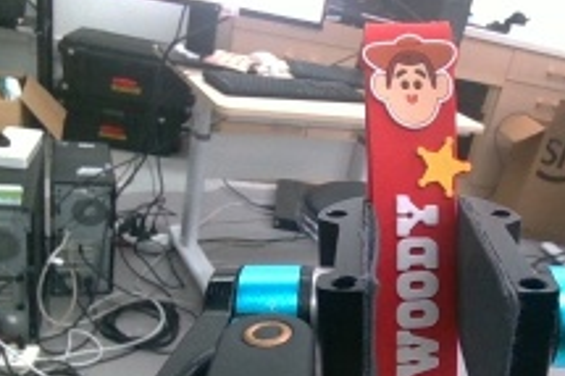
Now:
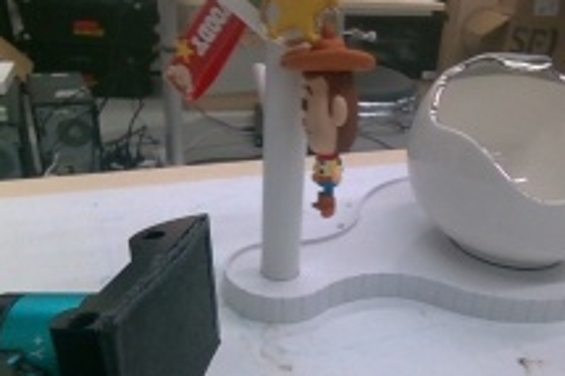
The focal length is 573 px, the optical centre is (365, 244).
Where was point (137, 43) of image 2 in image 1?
[171, 105]
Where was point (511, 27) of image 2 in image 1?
[545, 137]
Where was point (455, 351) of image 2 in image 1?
out of view
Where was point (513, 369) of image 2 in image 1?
out of view
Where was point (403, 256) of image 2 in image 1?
out of view
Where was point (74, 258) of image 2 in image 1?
out of view
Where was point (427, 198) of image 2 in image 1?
out of view
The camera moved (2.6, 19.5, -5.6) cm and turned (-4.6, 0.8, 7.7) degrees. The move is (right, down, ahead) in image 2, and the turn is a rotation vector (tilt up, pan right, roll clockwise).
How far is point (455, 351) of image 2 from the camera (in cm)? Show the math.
Match in image 1: out of view, so can't triangulate
Depth by eye ≈ 28.1 cm
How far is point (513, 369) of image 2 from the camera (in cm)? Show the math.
Match in image 1: out of view, so can't triangulate
Depth by eye ≈ 27.4 cm
